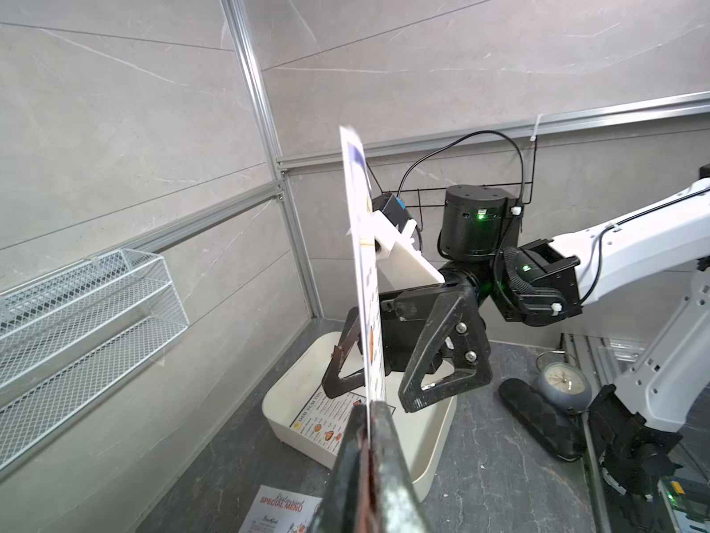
Operator: Say which is more distant from the camera: the spot at pixel x=394, y=502 or the spot at pixel x=269, y=344. Reply in plain English.
Robot: As for the spot at pixel x=394, y=502 and the spot at pixel x=269, y=344, the farther away is the spot at pixel x=269, y=344.
Operator: how far apart the spot at pixel x=295, y=35 and the spot at pixel x=394, y=502
Reply in plain English.
Robot: The segment joining the spot at pixel x=295, y=35 and the spot at pixel x=394, y=502 has a length of 33.8 in.
Operator: camera to the spot at pixel x=295, y=35 distance pls
Reply in plain English.
Robot: The camera's distance to the spot at pixel x=295, y=35 comes out to 27.5 in.
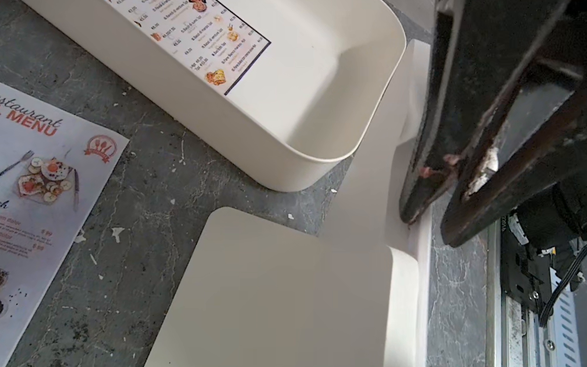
Operator: Say which is more distant from the camera: the spot at pixel x=28, y=86 or the spot at pixel x=315, y=120. Reply in plain English.
Robot: As for the spot at pixel x=28, y=86 and the spot at pixel x=315, y=120, the farther away is the spot at pixel x=315, y=120.
Operator: how far apart the spot at pixel x=184, y=51 and the spot at pixel x=195, y=59
Reply in plain English.
Robot: The segment joining the spot at pixel x=184, y=51 and the spot at pixel x=195, y=59 has a length of 0.5 in.
Operator: camera to the spot at pixel x=184, y=51 distance pls
Reply in plain English.
Robot: The camera's distance to the spot at pixel x=184, y=51 comes out to 15.1 in.
